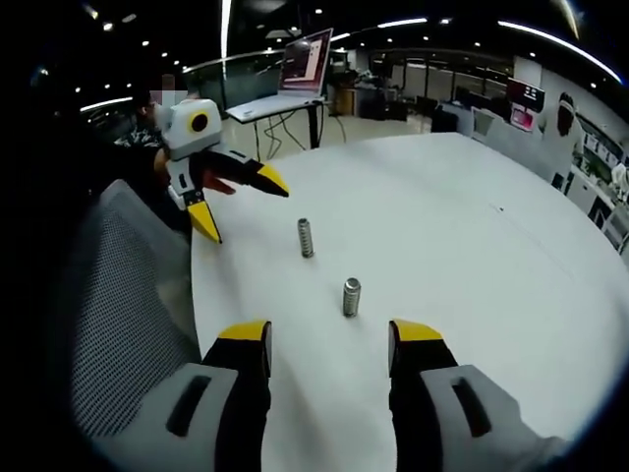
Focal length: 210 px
The surface at (236, 185) appears at a camera distance of 18.4 inches.
A straight line from the surface at (286, 268) to the surface at (375, 358) would be 6.2 inches long.
The estimated depth of the surface at (248, 66) from the camera is 139.4 inches.
Looking through the camera, the surface at (375, 358) is about 6.8 inches away.
The camera sees the surface at (385, 188) at a depth of 16.3 inches.
The estimated depth of the surface at (156, 292) from the camera is 8.2 inches.
